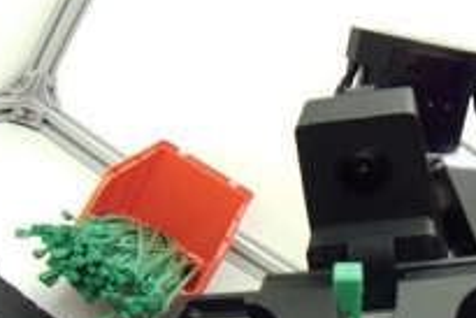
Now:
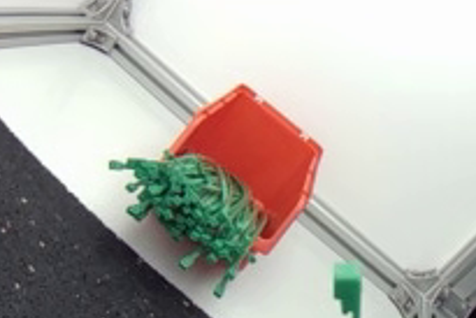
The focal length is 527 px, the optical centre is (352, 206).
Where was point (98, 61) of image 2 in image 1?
[28, 137]
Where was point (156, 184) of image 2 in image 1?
[60, 247]
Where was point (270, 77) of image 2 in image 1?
[193, 134]
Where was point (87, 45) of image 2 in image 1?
[15, 123]
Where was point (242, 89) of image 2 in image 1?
[163, 144]
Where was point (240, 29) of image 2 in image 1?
[161, 85]
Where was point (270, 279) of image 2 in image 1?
out of view
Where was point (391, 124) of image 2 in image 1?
hidden
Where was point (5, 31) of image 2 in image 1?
out of view
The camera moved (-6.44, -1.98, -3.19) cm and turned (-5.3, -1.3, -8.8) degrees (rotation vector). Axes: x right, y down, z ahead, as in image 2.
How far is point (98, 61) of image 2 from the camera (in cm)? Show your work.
Same point in image 1: (28, 137)
Lens distortion: too large to triangulate
Depth by eye ~ 71.0 cm
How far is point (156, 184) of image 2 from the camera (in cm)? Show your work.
Same point in image 1: (60, 247)
Lens distortion: too large to triangulate
Depth by eye ~ 42.6 cm
